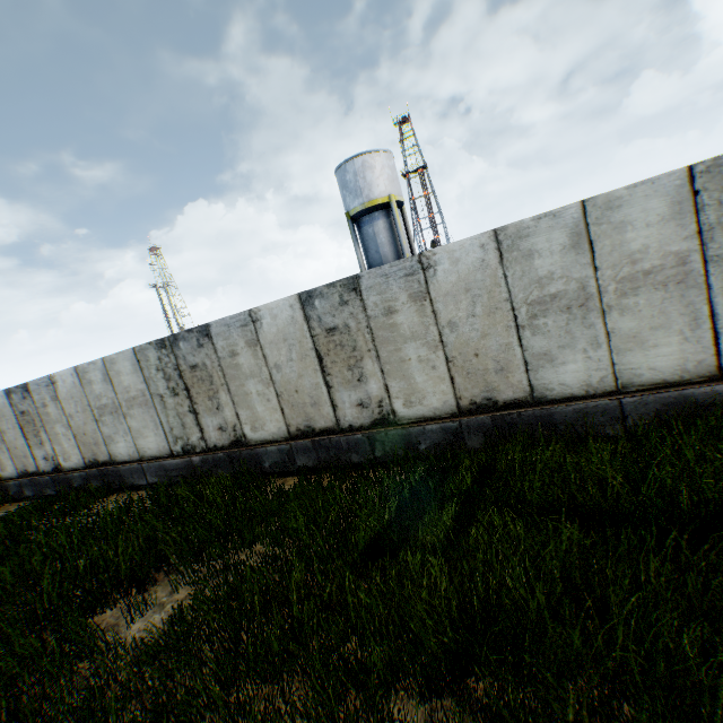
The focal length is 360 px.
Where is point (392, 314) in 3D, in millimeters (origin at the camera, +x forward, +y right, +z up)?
(6512, 560, 844)

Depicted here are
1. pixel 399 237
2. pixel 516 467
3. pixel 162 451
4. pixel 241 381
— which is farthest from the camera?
pixel 399 237

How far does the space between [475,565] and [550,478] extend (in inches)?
78.6

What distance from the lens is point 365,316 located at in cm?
670

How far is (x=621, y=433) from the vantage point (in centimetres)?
520

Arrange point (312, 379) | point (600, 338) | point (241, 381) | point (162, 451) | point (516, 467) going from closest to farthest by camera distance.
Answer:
1. point (516, 467)
2. point (600, 338)
3. point (312, 379)
4. point (241, 381)
5. point (162, 451)

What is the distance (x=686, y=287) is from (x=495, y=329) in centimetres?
253

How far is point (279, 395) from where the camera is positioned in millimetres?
7766

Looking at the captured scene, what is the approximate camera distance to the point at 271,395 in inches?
309

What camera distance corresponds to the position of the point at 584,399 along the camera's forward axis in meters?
5.74

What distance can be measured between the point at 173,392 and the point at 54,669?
562 cm

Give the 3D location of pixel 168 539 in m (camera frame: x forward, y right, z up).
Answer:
(5.82, -3.10, -2.87)

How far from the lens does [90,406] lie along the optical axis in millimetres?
10039

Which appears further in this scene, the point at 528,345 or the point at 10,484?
the point at 10,484

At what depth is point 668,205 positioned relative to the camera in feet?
16.0

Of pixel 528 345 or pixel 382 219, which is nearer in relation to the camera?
pixel 528 345

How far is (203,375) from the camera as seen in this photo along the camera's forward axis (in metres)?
8.37

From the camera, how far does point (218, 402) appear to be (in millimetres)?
8398

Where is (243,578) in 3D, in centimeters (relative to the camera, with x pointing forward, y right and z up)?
(448, -146, -270)

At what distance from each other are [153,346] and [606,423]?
9470 mm

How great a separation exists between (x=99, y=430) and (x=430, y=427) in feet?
30.6

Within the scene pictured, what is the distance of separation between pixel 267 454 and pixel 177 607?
377cm

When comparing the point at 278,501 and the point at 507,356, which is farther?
the point at 278,501
